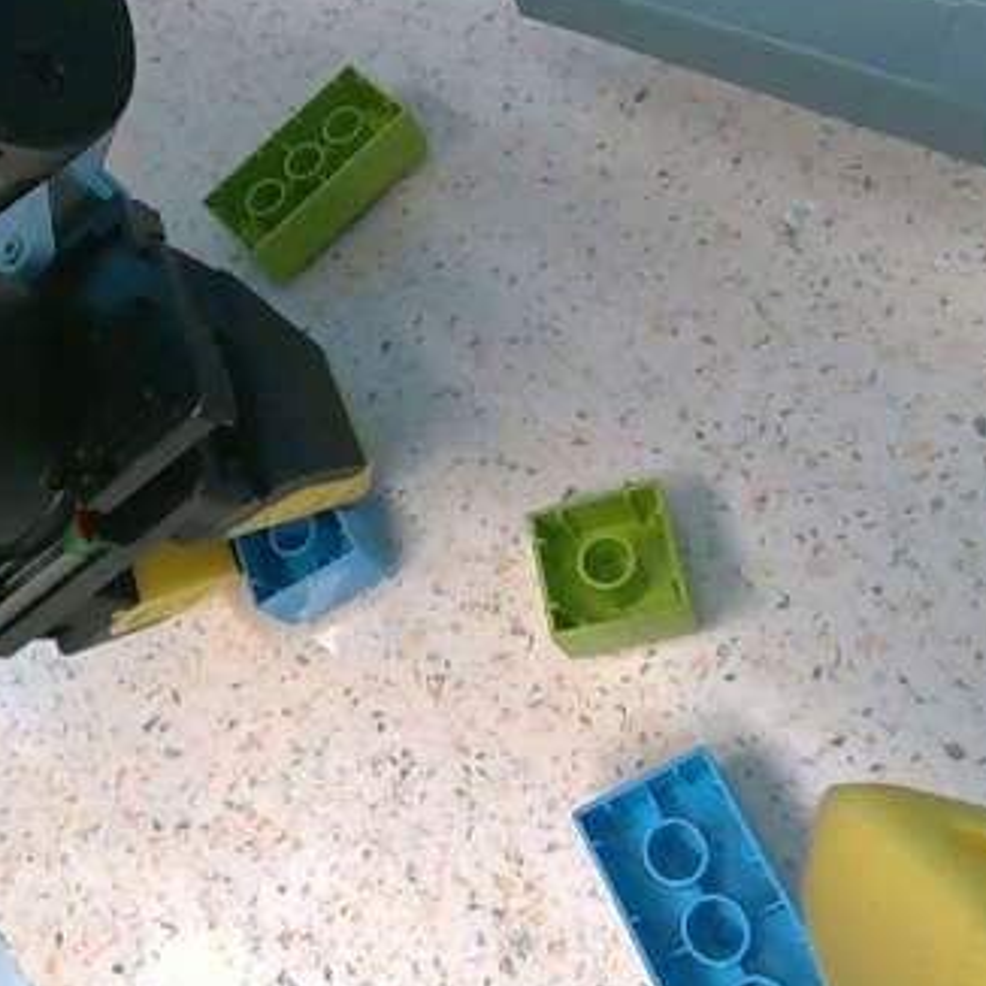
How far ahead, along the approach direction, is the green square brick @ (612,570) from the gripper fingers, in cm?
16.4 centimeters

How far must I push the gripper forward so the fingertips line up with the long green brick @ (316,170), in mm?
281 millimeters

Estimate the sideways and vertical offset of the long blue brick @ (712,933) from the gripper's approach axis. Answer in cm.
6.8 centimeters to the right, 12.5 centimeters down

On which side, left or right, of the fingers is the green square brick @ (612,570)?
right

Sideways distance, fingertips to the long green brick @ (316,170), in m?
0.015 meters to the left

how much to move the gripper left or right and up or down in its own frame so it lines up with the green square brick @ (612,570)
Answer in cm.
5.7 centimeters to the right, 8.5 centimeters down

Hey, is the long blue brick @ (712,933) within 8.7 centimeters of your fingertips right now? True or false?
false

